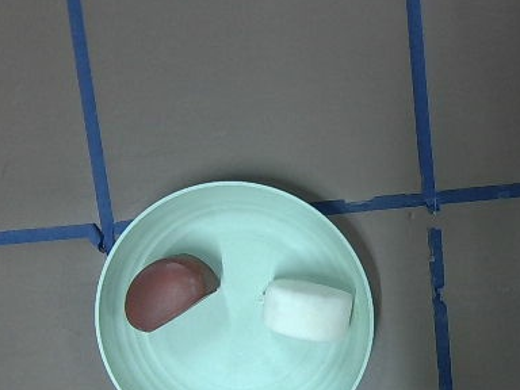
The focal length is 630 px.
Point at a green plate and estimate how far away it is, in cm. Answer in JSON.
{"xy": [218, 382], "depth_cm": 48.0}
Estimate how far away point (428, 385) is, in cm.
48.2
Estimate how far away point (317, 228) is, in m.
0.450
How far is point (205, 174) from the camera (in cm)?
46.5
